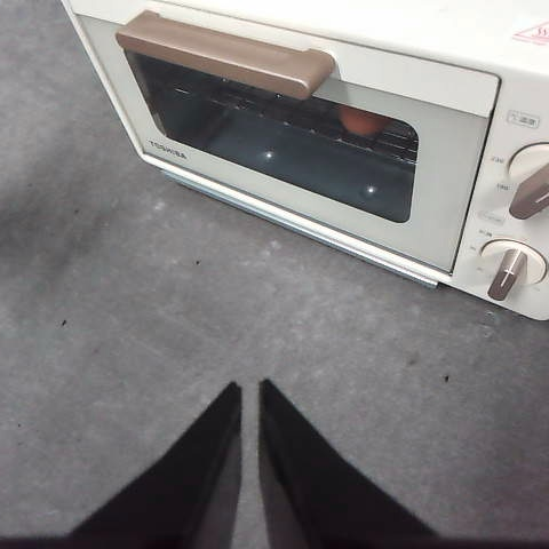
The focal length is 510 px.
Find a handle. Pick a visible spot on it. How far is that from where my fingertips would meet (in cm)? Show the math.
Where the fingertips would meet: at (251, 396), depth ≈ 12.3 cm
Handle: at (285, 71), depth ≈ 26.4 cm
Ahead = object depth − fingertip depth = 26.4 − 12.3 = 14.1 cm
Right of the fingertips ≈ 1.9 cm
Down from the fingertips ≈ -13.3 cm
Distance = √(ahead² + right² + down²) = √(14.1² + 1.9² + (-13.3)²) = 19.5 cm
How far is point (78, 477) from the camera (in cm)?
36.1
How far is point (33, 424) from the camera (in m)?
0.389
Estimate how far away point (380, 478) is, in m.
0.327
